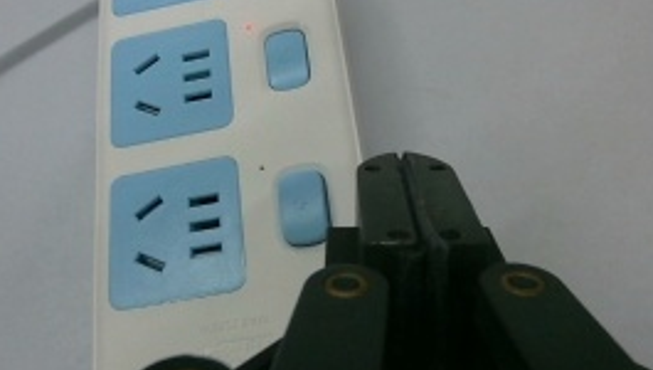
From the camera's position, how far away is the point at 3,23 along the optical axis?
0.207 metres

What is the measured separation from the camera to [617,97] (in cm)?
15.8

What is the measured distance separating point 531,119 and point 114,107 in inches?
4.81

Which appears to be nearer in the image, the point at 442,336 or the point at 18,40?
the point at 442,336

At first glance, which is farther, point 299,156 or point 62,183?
point 62,183

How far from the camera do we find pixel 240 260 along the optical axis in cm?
13.3

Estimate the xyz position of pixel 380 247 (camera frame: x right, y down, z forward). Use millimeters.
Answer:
(8, 9, 78)

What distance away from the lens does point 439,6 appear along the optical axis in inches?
7.03

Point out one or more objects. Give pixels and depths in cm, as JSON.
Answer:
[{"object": "power strip", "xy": [208, 112], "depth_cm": 14.6}]

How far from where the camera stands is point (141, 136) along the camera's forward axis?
0.481 ft

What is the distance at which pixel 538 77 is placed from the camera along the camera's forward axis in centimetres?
16.4

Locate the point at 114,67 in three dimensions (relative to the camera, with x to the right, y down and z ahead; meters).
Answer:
(-0.060, -0.033, 0.154)

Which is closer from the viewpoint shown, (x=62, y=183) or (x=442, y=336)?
(x=442, y=336)

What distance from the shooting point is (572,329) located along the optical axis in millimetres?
61

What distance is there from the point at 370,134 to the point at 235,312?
0.232ft

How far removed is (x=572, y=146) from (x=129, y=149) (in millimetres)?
127

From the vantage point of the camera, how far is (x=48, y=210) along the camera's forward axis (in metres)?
0.180

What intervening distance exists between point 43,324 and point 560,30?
187 millimetres
